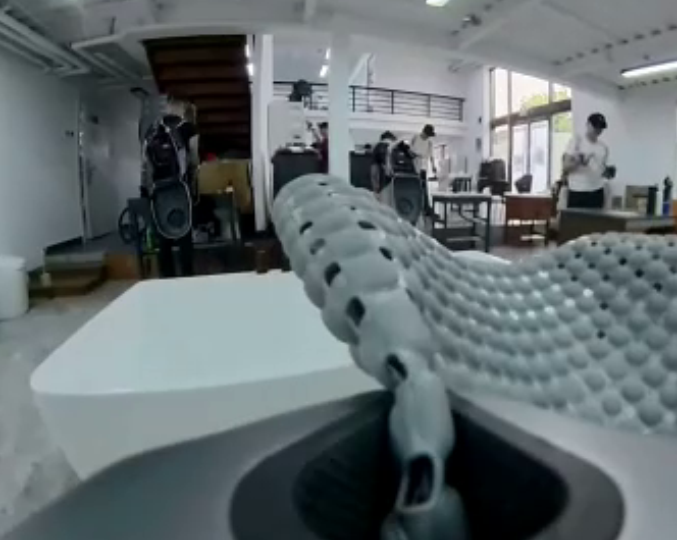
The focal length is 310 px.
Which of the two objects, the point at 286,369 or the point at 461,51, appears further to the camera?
the point at 461,51

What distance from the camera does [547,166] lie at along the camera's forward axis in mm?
4264

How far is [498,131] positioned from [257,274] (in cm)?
526.4

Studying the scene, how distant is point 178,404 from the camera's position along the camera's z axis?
21.04 inches

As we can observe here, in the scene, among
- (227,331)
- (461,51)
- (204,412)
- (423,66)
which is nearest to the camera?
(204,412)

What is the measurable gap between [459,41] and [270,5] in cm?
229.7

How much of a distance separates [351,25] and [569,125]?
3906 millimetres

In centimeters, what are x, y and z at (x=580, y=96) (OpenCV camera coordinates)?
(408.9, -304.2, 380.1)

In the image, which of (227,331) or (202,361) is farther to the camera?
(227,331)

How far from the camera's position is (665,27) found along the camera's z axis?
5.131 feet

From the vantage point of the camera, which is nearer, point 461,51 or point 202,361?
point 202,361

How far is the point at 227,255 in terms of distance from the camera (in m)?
3.363

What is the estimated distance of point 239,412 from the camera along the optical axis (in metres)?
0.557

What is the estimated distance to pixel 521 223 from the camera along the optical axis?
376.7cm

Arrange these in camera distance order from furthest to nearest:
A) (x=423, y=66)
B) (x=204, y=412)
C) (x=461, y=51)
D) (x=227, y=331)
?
(x=423, y=66), (x=461, y=51), (x=227, y=331), (x=204, y=412)

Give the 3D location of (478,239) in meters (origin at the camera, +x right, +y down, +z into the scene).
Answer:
(1.892, -0.404, 3.902)

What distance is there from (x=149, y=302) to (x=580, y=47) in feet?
16.870

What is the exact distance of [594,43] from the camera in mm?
2467

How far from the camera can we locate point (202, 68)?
11.754 ft

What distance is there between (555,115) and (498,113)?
1.035 metres

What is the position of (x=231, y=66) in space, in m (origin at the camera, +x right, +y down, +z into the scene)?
(-1.532, -2.617, 3.628)

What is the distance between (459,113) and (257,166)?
12.902ft

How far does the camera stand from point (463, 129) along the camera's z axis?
16.668ft
